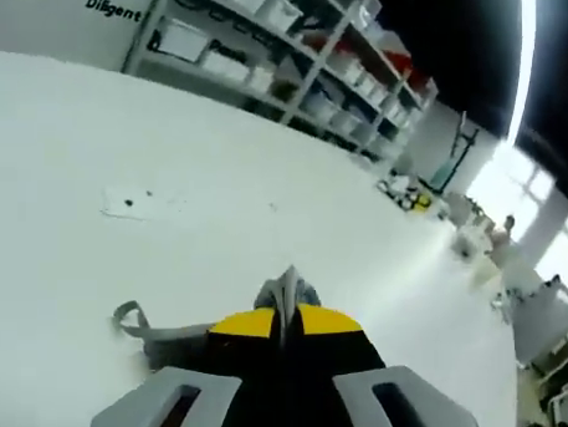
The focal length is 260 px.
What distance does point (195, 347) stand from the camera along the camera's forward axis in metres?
0.146

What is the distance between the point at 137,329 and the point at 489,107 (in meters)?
5.668

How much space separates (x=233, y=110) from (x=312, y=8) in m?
2.259

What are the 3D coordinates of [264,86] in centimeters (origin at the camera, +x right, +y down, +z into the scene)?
(-19.3, -123.1, 236.1)

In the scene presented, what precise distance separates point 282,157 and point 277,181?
177 millimetres

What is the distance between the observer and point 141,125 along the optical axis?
40.7 centimetres

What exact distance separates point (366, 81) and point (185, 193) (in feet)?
10.028

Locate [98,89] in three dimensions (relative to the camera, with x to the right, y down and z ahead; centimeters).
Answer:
(-41.1, -26.3, 42.7)

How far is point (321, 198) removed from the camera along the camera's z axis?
1.890 feet

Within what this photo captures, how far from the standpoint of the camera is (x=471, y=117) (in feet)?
14.121

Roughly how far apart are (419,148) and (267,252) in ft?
18.134

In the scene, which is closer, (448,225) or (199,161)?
(199,161)

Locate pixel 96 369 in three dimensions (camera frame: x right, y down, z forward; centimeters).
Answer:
(-11.6, 10.2, 11.3)

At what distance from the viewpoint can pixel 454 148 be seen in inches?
63.94

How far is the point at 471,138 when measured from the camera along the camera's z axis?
1.651 m

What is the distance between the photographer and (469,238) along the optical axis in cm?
87.7

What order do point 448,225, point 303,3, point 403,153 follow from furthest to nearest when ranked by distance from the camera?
point 403,153 → point 303,3 → point 448,225

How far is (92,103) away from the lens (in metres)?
0.366

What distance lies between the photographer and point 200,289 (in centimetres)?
22.1

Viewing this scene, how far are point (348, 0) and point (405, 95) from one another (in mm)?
2228

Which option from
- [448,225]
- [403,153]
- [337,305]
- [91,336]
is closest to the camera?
[91,336]

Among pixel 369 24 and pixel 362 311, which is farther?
pixel 369 24
